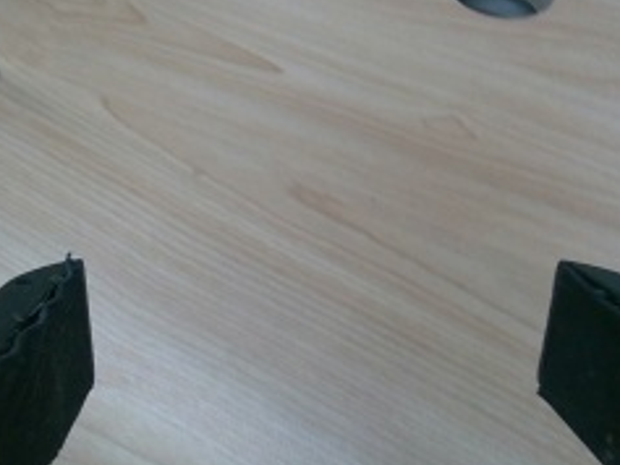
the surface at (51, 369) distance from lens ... 7.7 cm.
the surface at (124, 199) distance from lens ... 20.4 cm.
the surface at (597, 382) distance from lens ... 8.3 cm.
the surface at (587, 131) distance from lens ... 23.1 cm.
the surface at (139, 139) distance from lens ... 22.0 cm.
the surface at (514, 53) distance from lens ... 25.5 cm.
